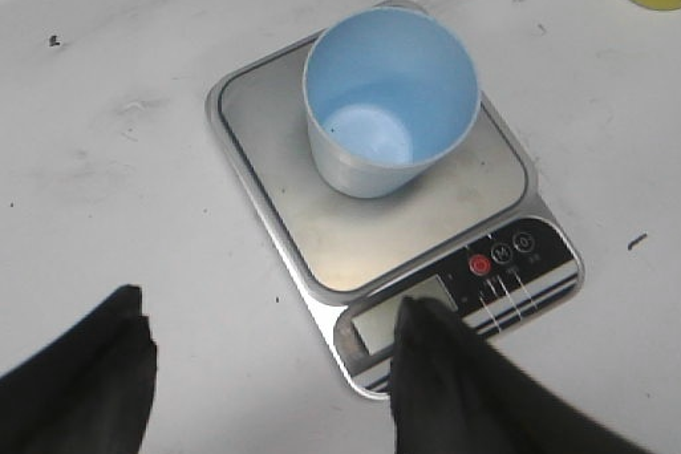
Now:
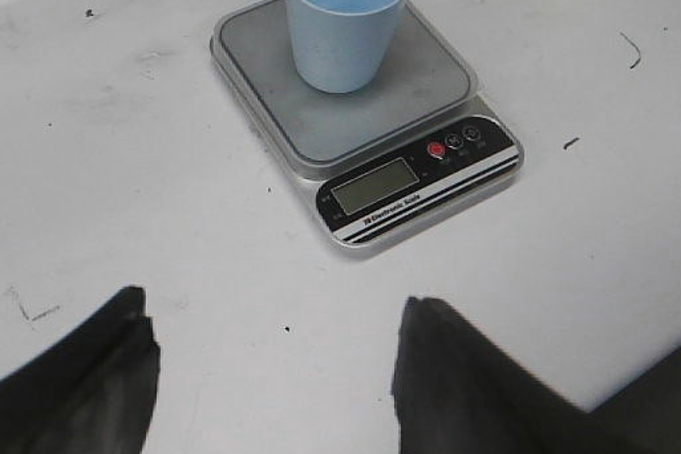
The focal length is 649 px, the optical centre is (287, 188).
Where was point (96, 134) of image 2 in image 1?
[68, 220]
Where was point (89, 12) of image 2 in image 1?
[54, 40]
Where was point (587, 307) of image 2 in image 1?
out of view
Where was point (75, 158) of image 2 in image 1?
[43, 254]
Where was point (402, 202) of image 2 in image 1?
hidden
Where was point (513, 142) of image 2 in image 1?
[572, 256]
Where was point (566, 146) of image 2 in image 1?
[630, 246]
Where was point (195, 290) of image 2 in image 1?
[190, 438]
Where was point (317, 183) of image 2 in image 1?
[336, 311]
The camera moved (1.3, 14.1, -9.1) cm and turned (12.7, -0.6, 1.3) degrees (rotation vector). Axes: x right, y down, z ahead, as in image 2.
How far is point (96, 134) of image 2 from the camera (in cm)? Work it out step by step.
In image 1: (68, 220)
Lens distortion: small
Corrected for the turn = (68, 220) rotated by (-12.7, 0.6, -1.3) degrees = (70, 373)
Shift in y = 373 - 134 = 239 px
Pixels from centre = 373 - 188 = 185 px
Depth = (focal length * move down - pixels from centre * move ahead) / shift = (649 * 14.1 - 185 * (-9.1)) / 239 = (9150.9 - (-1683.5)) / 239 = 10834.4 / 239 = 45.3 cm
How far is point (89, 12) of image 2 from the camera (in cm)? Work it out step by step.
In image 1: (54, 40)
Lens distortion: small
Corrected for the turn = (54, 40) rotated by (-12.7, 0.6, -1.3) degrees = (66, 192)
Shift in y = 192 - 12 = 180 px
Pixels from centre = 192 - 188 = 4 px
Depth = (focal length * move down - pixels from centre * move ahead) / shift = (649 * 14.1 - 4 * (-9.1)) / 180 = (9150.9 - (-36.4)) / 180 = 9187.3 / 180 = 51.0 cm
